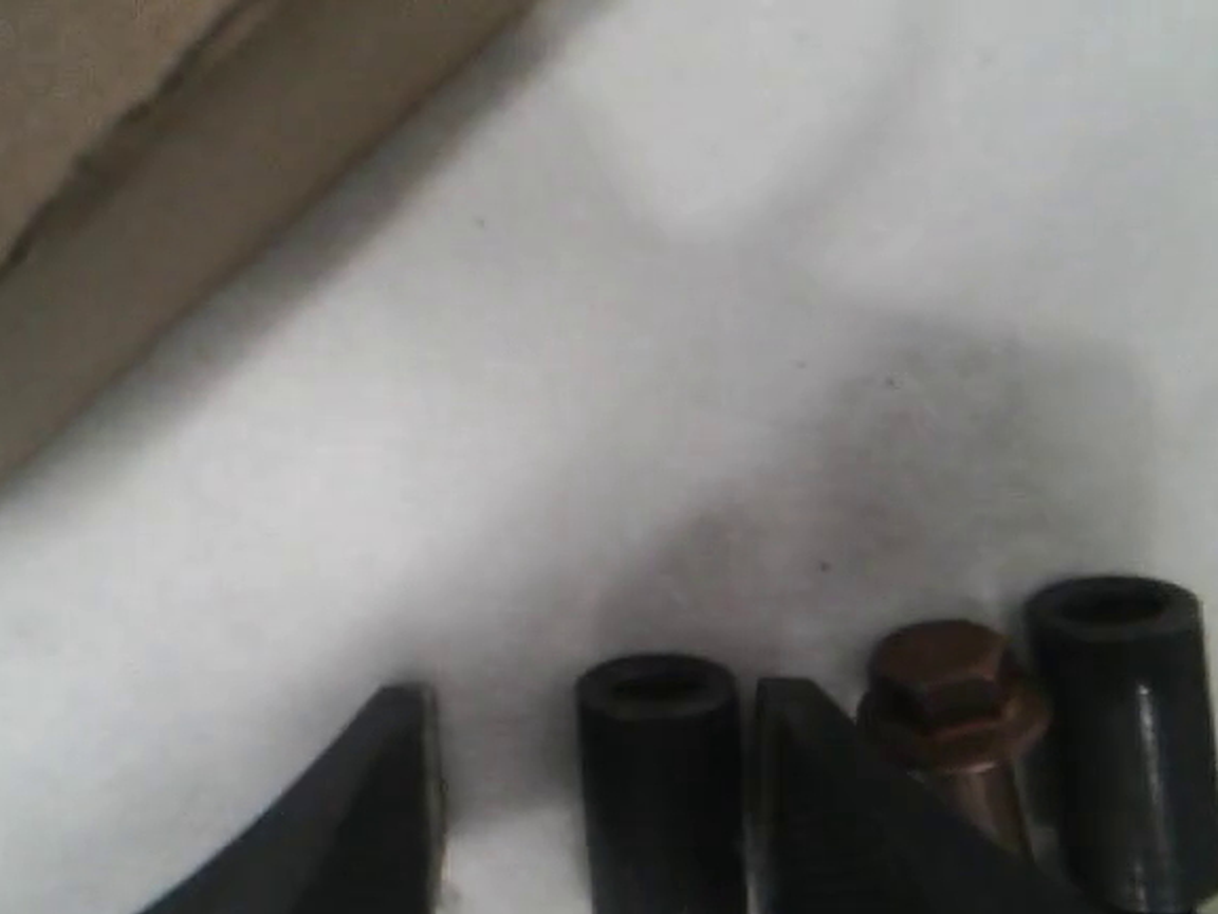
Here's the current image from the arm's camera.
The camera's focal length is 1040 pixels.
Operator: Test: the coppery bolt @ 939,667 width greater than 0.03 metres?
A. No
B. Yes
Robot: A. No
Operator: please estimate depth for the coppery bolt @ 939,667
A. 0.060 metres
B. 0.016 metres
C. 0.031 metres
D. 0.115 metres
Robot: D. 0.115 metres
